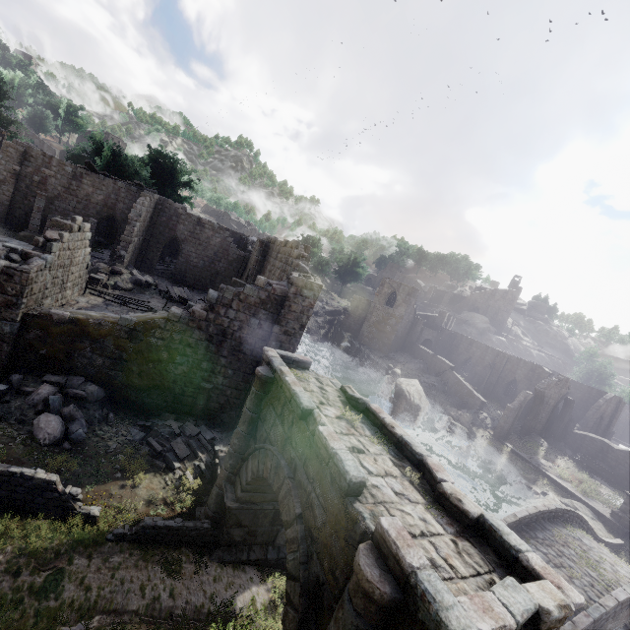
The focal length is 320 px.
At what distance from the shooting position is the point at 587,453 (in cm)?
3494

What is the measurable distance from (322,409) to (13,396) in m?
10.0

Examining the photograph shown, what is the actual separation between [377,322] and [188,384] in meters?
40.9

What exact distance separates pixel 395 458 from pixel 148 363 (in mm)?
10171

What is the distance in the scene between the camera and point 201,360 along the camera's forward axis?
13094 millimetres

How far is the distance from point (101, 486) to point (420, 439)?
91.0ft

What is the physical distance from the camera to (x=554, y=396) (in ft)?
114

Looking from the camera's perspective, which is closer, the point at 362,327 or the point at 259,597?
the point at 259,597

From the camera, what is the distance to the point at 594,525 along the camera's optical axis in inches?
865

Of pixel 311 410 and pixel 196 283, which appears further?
pixel 196 283

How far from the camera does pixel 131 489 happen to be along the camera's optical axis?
9.45 meters

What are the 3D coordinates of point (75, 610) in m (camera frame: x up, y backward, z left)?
(-5.77, -6.14, 4.68)

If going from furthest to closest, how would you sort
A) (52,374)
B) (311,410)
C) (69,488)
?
(52,374) > (69,488) > (311,410)

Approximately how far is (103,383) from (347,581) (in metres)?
11.5

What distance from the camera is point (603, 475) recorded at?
31.6m

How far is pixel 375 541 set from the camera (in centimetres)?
411

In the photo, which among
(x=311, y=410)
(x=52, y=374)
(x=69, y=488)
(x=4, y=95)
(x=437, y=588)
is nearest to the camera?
(x=437, y=588)

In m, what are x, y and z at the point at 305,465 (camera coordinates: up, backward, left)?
(-2.90, -6.09, 0.18)

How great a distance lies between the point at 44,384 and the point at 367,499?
1113 cm

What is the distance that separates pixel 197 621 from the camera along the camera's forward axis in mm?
7113

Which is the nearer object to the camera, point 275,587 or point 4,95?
point 275,587

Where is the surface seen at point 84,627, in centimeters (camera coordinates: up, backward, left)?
(-595, -600, 439)

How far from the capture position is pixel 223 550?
345 inches
